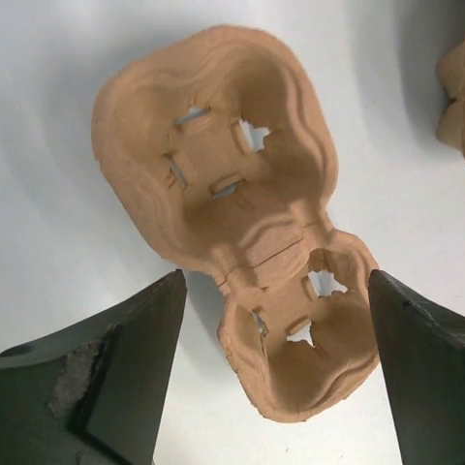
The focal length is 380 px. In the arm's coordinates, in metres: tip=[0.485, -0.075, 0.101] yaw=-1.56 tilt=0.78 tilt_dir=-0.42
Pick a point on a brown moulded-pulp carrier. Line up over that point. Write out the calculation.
Brown moulded-pulp carrier: at (234, 213)
Going straight down, the gripper lands at: (242, 256)
Offset right in the picture ~ 0.001 m
Offset up in the picture ~ 0.019 m
Picture right, in the arm's axes = (cos(yaw), sin(yaw)) = (cos(-1.56), sin(-1.56)) = (0.011, -1.000)
Picture up, in the arm's axes = (-sin(yaw), cos(yaw)) = (1.000, 0.011)
Move = offset right * picture right + offset up * picture up = 0.001 * (0.011, -1.000) + 0.019 * (1.000, 0.011) = (0.019, -0.001) m
Goal = tip + move = (0.485, -0.075) + (0.019, -0.001) = (0.504, -0.076) m
Distance to move = sqrt(0.019**2 + (-0.001)**2) = 0.019 m
Already lined up (within 0.02 m)? 0.019 < 0.02, so yes
